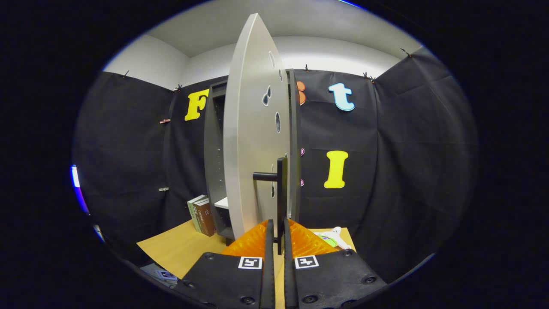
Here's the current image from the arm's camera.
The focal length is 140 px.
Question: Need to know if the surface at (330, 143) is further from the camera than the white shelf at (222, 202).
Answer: yes

